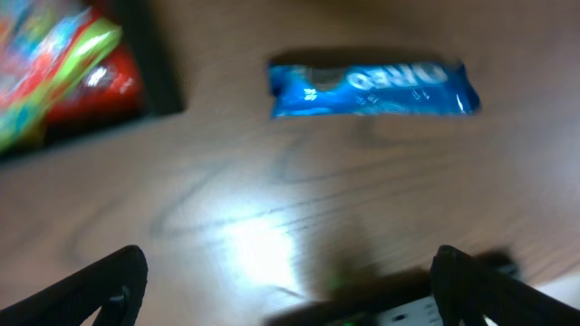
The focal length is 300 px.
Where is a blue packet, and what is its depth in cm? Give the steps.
Location: (421, 89)
Opposite edges: (271, 90), (472, 88)
Size in pixels = sqrt((472 - 271)**2 + (90 - 88)**2) = 201 px
True size ~ 17.6 cm
Distance from the camera = focal length * true size / size in pixels = 300 * 17.6 / 201 = 26.3 cm
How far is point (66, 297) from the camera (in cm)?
6.2
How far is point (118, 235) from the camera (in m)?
0.304
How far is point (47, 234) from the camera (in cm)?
29.9
